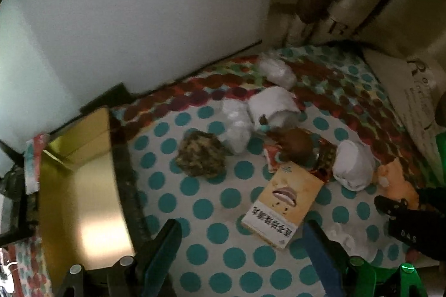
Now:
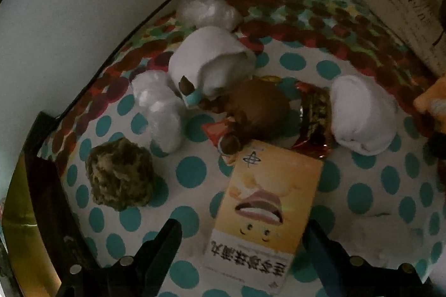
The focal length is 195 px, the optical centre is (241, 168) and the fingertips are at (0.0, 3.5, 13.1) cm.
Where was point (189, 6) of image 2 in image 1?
[266, 61]
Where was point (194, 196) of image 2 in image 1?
[241, 184]
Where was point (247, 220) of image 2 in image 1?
[277, 200]
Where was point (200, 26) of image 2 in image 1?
[272, 80]
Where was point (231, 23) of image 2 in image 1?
[290, 85]
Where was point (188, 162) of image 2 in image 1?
[243, 163]
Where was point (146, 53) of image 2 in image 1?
[226, 81]
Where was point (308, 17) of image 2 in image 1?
[340, 94]
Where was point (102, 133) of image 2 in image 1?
[181, 124]
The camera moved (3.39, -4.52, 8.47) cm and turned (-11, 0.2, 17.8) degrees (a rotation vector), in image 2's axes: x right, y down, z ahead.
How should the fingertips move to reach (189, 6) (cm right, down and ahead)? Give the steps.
In image 1: (266, 61)
Lens distortion: too large to triangulate
Depth ≈ 15.4 cm
Right of the camera ≈ -5.7 cm
Down from the camera ≈ -17.9 cm
From the fingertips = (right, down, depth) - fingertips = (-5.7, -17.9, 15.4) - (0.0, 3.5, 13.1) = (-5.7, -21.4, 2.3) cm
Between the fingers? no
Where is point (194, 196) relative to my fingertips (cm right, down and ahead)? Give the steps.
In image 1: (241, 184)
Lens distortion: small
Without the rotation = (241, 184) rotated by (11, -0.2, -17.8) degrees = (239, 146)
Parallax in y = 146 - 196 = -50 px
Pixels from centre = 146 - 168 = -22 px
Depth = (focal length × move down - pixels from centre × move ahead) / parallax = (195 × (-4.52) - (-22) × 8.47) / (-50) = (-881.4 - (-186.34)) / (-50) = -695.06 / (-50) = 13.9 cm
Right of the camera ≈ -3.5 cm
Down from the camera ≈ 2.1 cm
From the fingertips = (right, down, depth) - fingertips = (-3.5, 2.1, 13.9) - (0.0, 3.5, 13.1) = (-3.5, -1.4, 0.8) cm
Between the fingers? maybe
